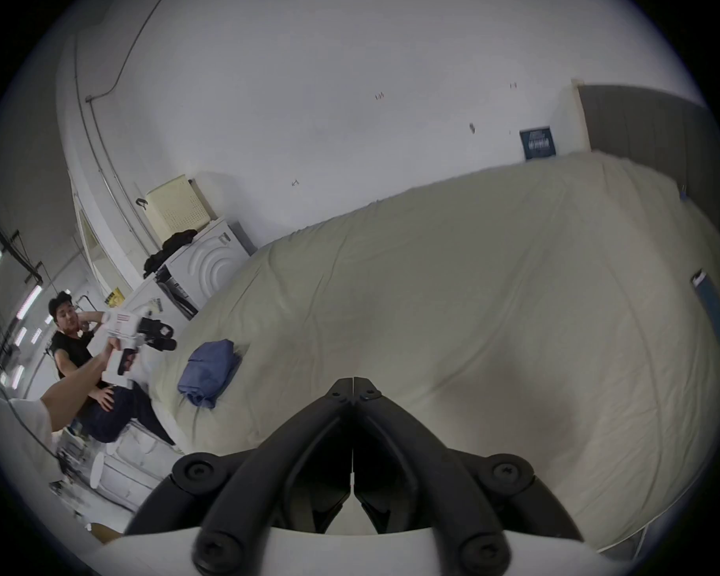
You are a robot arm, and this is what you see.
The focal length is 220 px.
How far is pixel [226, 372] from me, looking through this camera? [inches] 17.3
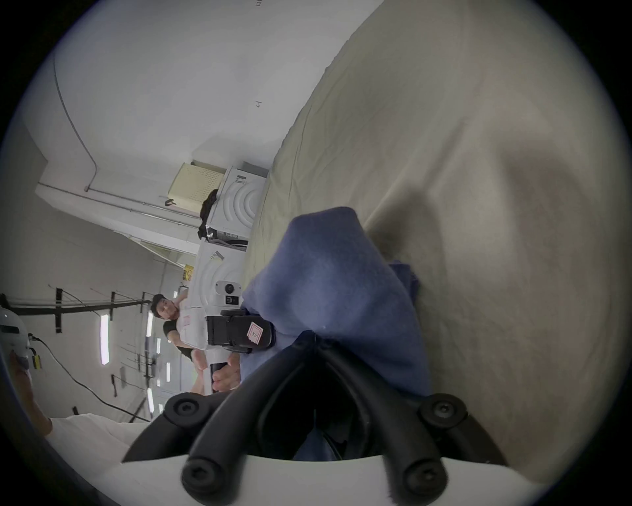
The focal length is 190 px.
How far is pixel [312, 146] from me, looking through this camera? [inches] 11.9
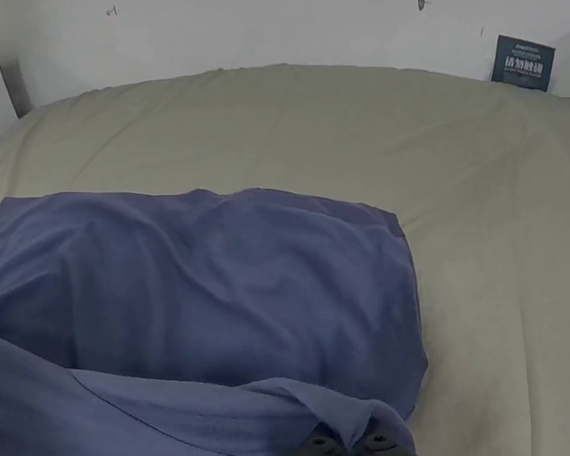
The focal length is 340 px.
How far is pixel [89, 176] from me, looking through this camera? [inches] 20.0
